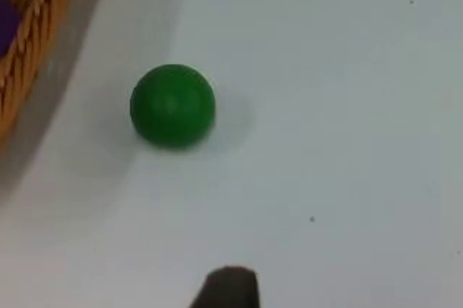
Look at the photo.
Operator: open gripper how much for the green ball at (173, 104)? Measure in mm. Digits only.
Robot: 43
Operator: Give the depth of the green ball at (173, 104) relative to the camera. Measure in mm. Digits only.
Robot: 442
